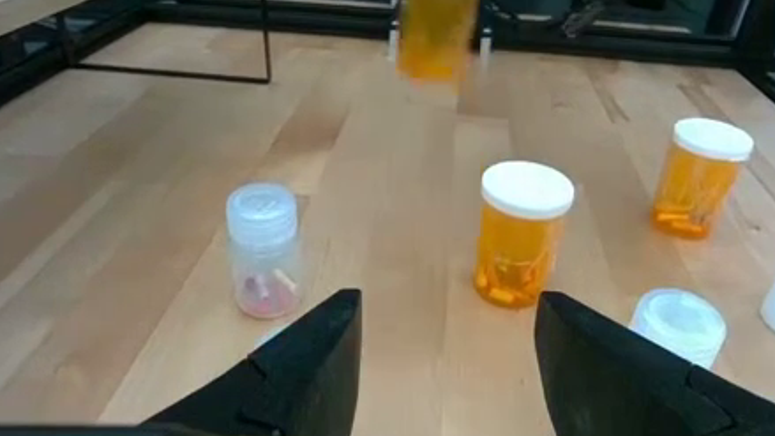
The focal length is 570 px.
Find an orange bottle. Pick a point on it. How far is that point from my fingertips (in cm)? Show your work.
Where the fingertips would meet: pixel (453, 321), depth ≈ 11.0 cm
Orange bottle: pixel (710, 145), depth ≈ 33.7 cm
Ahead = object depth - fingertip depth = 33.7 - 11.0 = 22.7 cm
Right of the fingertips ≈ 17.4 cm
Down from the fingertips ≈ -6.4 cm
Straight-line distance = sqrt(ahead^2 + right^2 + down^2) = sqrt(22.7^2 + 17.4^2 + (-6.4)^2) = 29.3 cm
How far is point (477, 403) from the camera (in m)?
0.254
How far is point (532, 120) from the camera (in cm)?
51.7
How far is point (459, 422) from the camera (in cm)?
24.4
